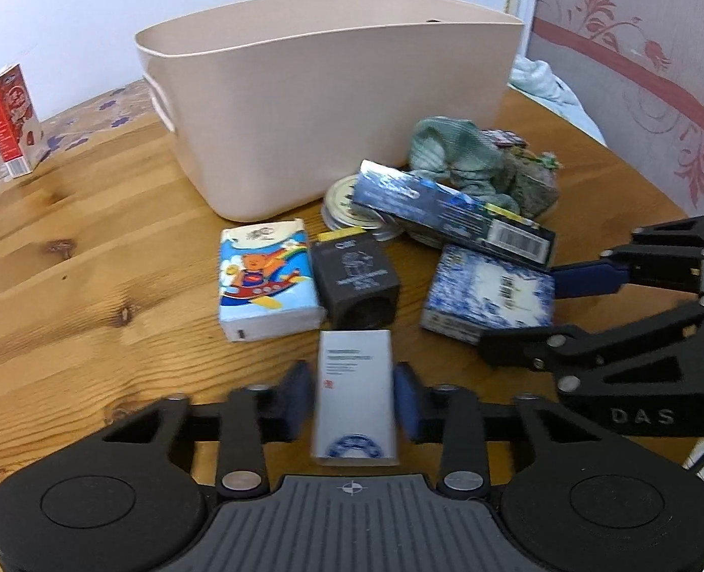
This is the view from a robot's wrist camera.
Pixel 256,268 is at a depth of 18.4 cm.
The picture puts pixel 586,313 at a depth of 19.6 cm.
In the depth comparison of pixel 255,562 and pixel 300,168, the closer one is pixel 255,562.
Pixel 605,274 appears at a camera distance of 16.0 cm.
Seen from the camera, pixel 481,339 lies at a depth of 16.1 cm.
In camera coordinates, pixel 151,123 has a depth of 35.4 cm.
